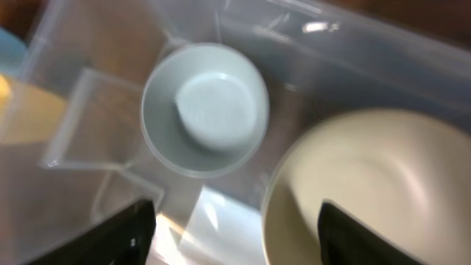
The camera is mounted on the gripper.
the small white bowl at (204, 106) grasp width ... 12 cm
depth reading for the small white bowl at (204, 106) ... 28 cm
